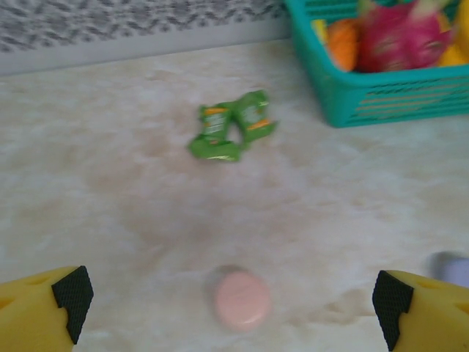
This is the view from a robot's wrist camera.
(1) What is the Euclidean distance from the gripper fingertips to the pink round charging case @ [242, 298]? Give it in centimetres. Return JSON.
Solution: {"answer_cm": 17}
